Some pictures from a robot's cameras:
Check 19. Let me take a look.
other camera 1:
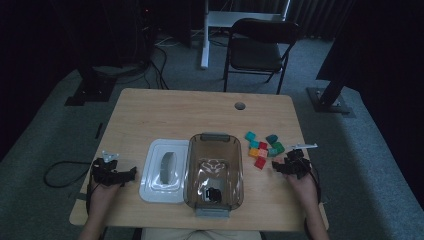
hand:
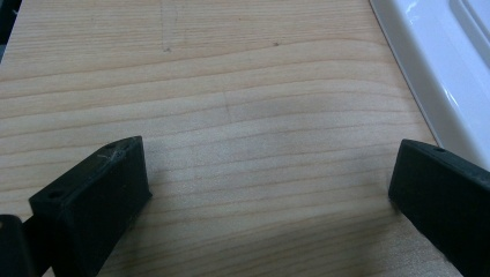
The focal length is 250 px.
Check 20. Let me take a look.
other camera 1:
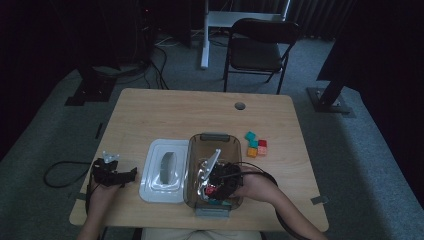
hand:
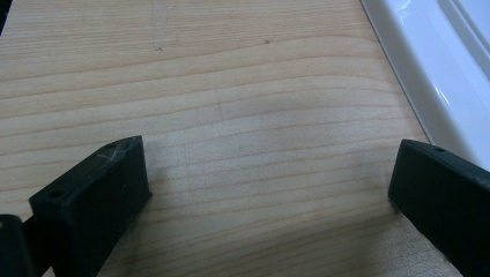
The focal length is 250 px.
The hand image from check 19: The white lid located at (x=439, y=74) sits 11 centimetres from the camera.
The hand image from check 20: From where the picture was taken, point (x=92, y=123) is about 11 centimetres away.
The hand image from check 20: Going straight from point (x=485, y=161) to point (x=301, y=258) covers 8 centimetres.
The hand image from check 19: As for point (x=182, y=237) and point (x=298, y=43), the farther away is point (x=298, y=43).
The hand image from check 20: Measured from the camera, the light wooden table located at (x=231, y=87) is 12 centimetres away.
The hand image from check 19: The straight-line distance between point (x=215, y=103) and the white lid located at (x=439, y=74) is 10 centimetres.
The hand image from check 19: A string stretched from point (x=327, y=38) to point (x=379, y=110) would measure 5 centimetres.
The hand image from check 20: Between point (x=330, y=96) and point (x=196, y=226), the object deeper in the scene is point (x=330, y=96).
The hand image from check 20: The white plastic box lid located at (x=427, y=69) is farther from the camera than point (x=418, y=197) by 4 centimetres.
